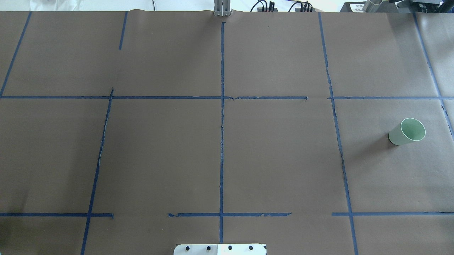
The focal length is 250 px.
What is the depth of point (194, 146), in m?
0.83
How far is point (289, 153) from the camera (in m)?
0.83
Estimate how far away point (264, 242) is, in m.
0.73
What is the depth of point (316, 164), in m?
0.82
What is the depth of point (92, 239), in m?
0.73
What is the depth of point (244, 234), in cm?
73.8
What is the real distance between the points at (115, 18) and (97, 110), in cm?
41.5
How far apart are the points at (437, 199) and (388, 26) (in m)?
0.70
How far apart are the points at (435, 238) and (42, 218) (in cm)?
118.6
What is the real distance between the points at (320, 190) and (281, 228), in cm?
17.8
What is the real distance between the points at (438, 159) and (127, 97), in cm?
109.5
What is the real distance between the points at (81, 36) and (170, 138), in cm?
57.8
